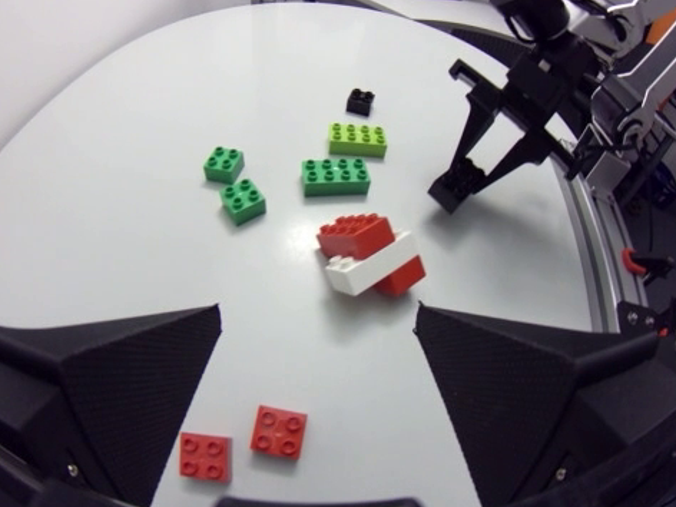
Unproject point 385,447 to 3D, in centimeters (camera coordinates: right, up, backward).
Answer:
(3.5, -13.6, -19.8)

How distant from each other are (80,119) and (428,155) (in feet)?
1.654

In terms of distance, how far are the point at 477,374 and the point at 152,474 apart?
0.088 m

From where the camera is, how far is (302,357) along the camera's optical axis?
0.748ft

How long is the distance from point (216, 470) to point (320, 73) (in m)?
0.508

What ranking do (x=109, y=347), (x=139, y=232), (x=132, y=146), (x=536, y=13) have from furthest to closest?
(x=132, y=146) → (x=139, y=232) → (x=536, y=13) → (x=109, y=347)

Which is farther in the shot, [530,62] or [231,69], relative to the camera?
[231,69]

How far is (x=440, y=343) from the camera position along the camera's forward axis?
0.312 feet

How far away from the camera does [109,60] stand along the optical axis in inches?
17.81

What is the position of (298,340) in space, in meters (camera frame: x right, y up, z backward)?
(-0.028, -0.064, -0.234)

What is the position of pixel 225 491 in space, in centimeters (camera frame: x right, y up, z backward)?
(-7.1, -16.3, -16.6)

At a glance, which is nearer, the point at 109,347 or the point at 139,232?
the point at 109,347

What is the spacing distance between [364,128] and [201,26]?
533 millimetres

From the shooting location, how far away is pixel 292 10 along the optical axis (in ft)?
2.092

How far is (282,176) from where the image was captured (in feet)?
1.047

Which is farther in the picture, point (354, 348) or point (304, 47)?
point (304, 47)

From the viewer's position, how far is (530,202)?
13.77 inches

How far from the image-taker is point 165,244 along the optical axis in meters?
0.261

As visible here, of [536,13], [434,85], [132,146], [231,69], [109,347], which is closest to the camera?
[109,347]

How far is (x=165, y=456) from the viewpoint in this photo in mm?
68

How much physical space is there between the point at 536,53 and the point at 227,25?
2.106 ft

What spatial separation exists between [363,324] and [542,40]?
0.287m

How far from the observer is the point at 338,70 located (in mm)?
462
